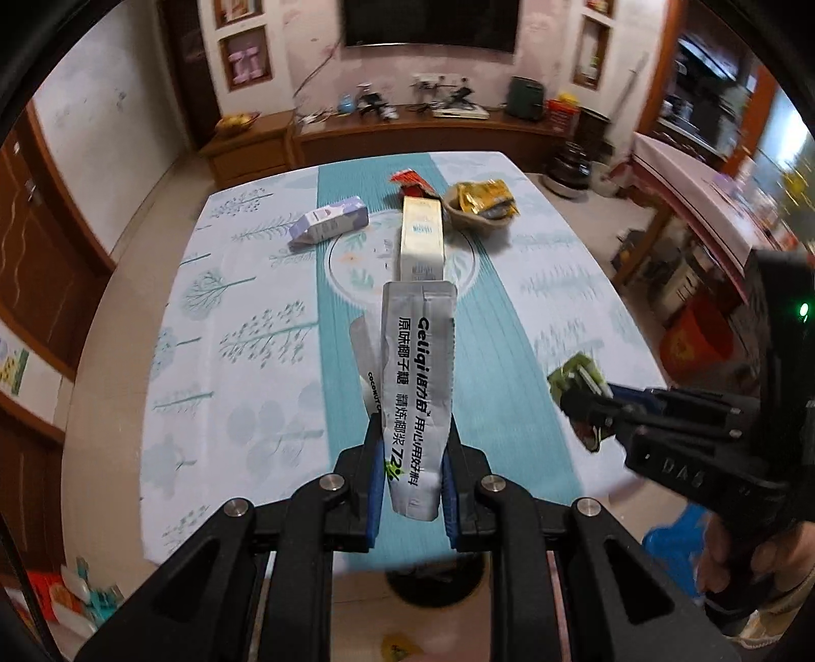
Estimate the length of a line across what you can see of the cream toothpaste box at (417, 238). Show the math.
Actual size: about 5.0 cm
Opposite edges: (401, 238), (443, 238)
Size in the image = 443 - 401 = 42 px
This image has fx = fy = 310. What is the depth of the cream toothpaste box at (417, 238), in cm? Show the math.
Distance from the camera = focal length * actual size / size in the image = 310 * 5.0 / 42 = 36.9 cm
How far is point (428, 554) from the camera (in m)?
0.22
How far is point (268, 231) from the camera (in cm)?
43.4
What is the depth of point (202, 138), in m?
2.25
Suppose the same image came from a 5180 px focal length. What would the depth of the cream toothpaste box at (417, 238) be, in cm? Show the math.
Distance from the camera = focal length * actual size / size in the image = 5180 * 5.0 / 42 = 616.7 cm
